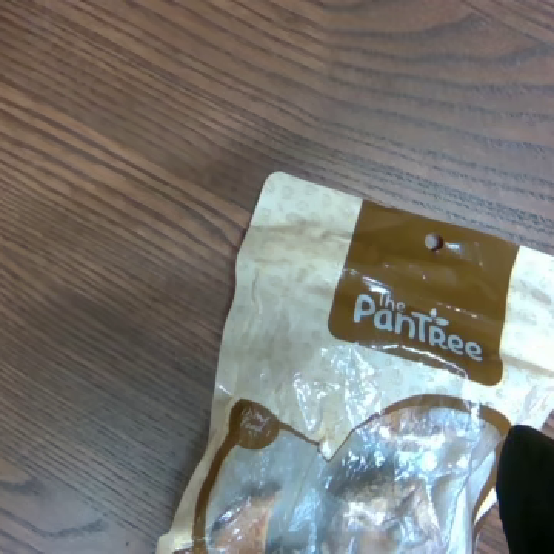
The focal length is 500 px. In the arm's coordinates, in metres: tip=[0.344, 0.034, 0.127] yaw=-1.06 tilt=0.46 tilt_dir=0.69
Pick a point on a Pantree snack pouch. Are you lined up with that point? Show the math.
Pantree snack pouch: at (414, 337)
Where the gripper would land: (248, 356)
Offset right in the picture ≈ 0.067 m
Offset up in the picture ≈ 0.011 m
Picture right, in the arm's axes = (cos(yaw), sin(yaw)) = (cos(-1.06), sin(-1.06)) = (0.489, -0.872)
Picture up, in the arm's axes = (-sin(yaw), cos(yaw)) = (0.872, 0.489)
Move = offset right × picture right + offset up × picture up = 0.067 × (0.489, -0.872) + 0.011 × (0.872, 0.489) = (0.042, -0.053) m
Goal = tip + move = (0.344, 0.034) + (0.042, -0.053) = (0.386, -0.019) m
Distance to move = √(0.042² + (-0.053)²) = 0.068 m
Lined up (within 0.02 m)? 0.068 ≥ 0.02, so no
